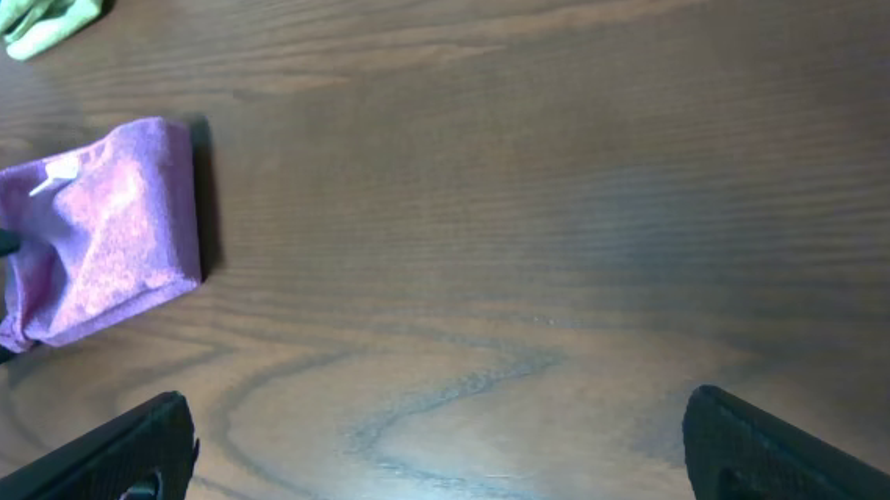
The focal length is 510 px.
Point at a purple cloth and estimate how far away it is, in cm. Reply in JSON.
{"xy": [105, 261], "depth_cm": 31.8}
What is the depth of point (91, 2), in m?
0.47
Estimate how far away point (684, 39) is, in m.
0.26
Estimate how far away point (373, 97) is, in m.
0.32
